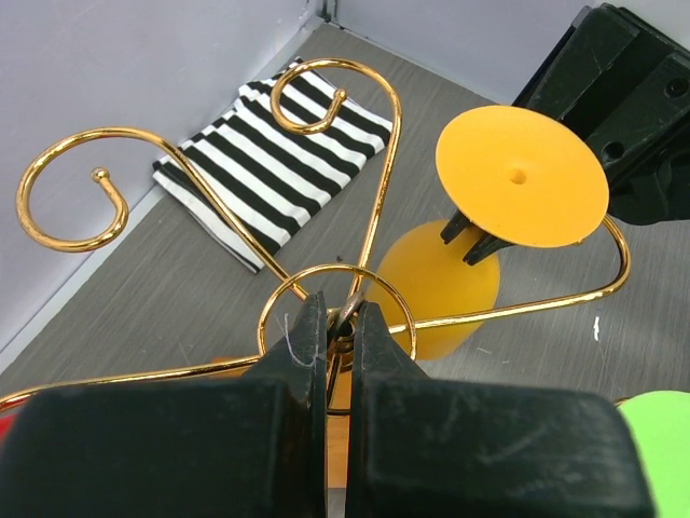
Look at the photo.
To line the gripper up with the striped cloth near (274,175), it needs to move 9.1 centimeters to the left.
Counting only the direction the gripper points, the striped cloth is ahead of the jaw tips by 35.2 centimeters.
